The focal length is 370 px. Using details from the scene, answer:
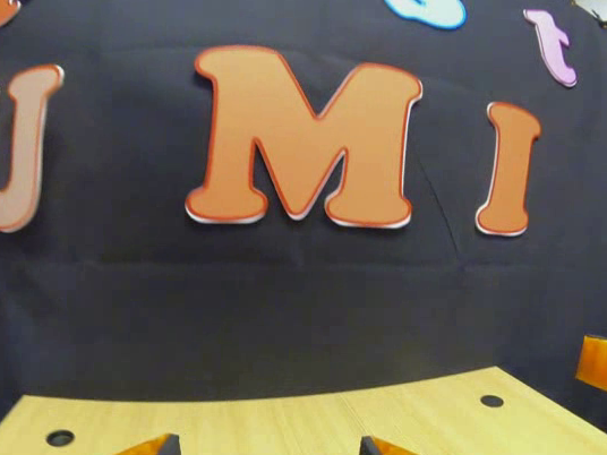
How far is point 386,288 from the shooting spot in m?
0.63

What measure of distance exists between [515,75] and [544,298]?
23.76 inches

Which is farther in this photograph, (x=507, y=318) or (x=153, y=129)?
(x=507, y=318)

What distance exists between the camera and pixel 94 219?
493 millimetres

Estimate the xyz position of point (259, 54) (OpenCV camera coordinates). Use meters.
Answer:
(-0.060, -0.309, 0.504)

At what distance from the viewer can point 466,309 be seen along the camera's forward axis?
69.5 centimetres

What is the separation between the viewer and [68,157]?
0.46 m

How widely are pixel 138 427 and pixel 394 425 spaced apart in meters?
0.47

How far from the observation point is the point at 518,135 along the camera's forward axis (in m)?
0.65

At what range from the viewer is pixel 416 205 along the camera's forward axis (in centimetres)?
61.5

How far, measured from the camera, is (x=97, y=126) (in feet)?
1.51

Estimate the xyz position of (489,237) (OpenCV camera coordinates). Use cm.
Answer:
(38.0, 0.8, 67.3)

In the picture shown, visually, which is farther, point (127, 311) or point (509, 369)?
point (509, 369)

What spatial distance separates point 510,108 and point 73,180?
0.82 m

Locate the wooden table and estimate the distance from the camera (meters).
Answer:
[275, 422], 0.548 meters

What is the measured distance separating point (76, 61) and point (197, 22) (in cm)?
19.8

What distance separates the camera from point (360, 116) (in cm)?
56.1
